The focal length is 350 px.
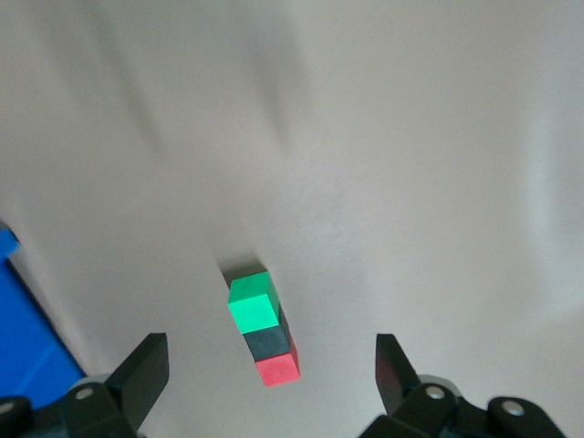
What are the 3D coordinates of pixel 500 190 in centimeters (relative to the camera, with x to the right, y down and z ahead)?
(17.5, -2.8, 29.8)

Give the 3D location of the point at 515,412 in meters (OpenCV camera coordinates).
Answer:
(0.059, 0.051, 0.093)

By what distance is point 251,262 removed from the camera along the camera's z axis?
0.31 metres

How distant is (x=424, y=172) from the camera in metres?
0.29

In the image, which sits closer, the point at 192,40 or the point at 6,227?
the point at 192,40

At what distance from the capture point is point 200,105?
25.3 cm

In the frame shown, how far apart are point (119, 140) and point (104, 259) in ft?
0.35

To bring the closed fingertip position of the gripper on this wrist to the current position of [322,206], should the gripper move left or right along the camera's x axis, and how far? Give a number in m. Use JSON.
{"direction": "right", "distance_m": 0.034}

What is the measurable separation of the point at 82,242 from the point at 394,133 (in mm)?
268

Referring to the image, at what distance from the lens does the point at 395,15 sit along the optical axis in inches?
9.23

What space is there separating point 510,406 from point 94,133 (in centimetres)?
28.4

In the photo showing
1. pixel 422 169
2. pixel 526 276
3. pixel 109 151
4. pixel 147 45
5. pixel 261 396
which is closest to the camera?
pixel 147 45

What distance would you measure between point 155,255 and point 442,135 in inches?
10.13

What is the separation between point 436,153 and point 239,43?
0.17 m

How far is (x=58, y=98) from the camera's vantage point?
24.4 cm

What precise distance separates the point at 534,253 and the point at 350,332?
186 mm

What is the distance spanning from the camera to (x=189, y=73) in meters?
0.24

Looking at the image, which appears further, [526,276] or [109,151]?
[526,276]

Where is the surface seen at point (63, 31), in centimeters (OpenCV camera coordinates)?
(-15.0, -12.4, 22.7)

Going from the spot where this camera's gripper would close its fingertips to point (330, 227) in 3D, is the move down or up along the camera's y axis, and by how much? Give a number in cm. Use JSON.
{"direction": "up", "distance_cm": 5.8}

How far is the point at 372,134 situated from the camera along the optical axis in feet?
0.90

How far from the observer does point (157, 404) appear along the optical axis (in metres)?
0.37

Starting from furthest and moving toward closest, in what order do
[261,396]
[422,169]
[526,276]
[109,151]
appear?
[261,396] → [526,276] → [422,169] → [109,151]

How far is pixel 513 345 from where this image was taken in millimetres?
369

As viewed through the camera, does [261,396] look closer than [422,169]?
No

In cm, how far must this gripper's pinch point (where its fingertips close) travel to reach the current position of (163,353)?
4.8

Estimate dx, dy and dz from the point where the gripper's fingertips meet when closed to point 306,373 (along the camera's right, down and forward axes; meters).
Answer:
(0.022, 0.094, 0.201)
